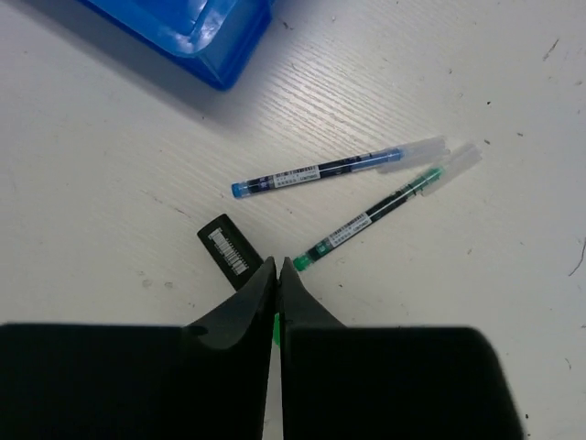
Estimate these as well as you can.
teleop check: sideways distance from claw to the marker at x=424, y=151? Tell me briefly.
Answer:
0.09m right, more or less.
How far must the end effector move forward until its tips are level with the marker at x=424, y=151? Tell me briefly.
Answer:
Looks like 0.10m.
